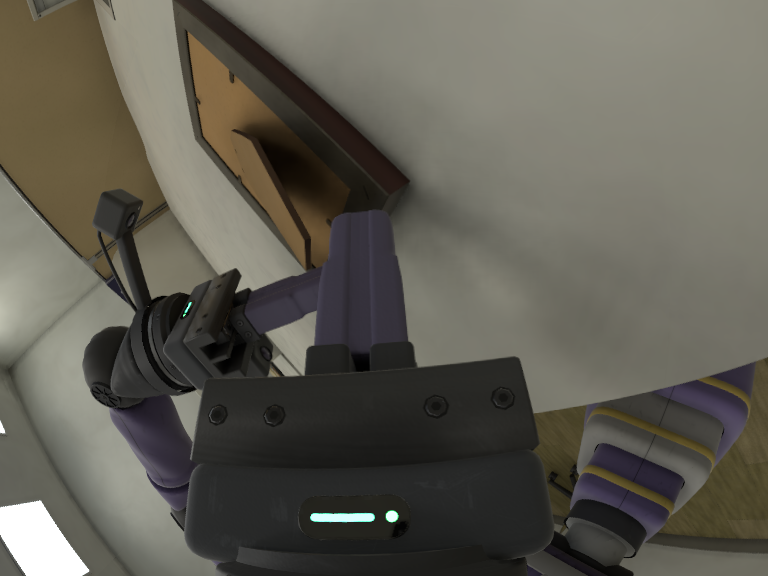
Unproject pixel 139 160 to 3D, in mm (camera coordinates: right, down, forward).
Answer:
(-624, -325, 743)

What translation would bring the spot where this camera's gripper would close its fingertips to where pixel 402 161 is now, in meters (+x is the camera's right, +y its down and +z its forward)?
(0.014, -0.026, 0.001)

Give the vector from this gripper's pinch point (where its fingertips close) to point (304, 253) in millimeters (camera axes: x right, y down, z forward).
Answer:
(-22, 8, 3)

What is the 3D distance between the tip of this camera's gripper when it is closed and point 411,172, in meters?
0.028

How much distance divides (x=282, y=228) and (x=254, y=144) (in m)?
0.044

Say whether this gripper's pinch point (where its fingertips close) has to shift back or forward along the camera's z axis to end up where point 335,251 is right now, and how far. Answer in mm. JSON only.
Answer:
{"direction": "back", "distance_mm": 19}

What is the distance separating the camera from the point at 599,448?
396mm

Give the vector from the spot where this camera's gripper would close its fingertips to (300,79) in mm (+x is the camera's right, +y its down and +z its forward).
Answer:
(-29, -69, 8)

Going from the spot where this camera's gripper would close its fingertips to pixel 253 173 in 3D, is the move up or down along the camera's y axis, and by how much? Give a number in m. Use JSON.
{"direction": "up", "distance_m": 0.035}

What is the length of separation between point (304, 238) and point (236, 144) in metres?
0.101

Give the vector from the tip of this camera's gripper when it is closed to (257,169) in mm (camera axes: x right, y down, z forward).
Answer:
(-46, -29, 14)

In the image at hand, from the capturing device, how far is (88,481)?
1789mm

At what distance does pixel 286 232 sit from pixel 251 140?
0.140ft

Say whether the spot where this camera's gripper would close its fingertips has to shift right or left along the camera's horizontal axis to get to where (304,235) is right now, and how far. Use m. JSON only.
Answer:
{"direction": "left", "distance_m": 0.019}

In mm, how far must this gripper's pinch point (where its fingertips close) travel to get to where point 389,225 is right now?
15

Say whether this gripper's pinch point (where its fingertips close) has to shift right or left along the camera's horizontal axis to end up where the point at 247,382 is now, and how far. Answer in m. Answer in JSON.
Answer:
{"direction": "left", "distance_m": 0.022}

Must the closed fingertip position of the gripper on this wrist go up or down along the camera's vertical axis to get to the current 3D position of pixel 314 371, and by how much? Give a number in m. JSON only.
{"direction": "down", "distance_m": 0.040}

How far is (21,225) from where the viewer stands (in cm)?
138.9

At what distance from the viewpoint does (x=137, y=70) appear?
0.333 m

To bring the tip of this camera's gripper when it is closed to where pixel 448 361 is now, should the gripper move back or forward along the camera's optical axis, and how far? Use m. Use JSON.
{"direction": "forward", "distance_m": 0.080}
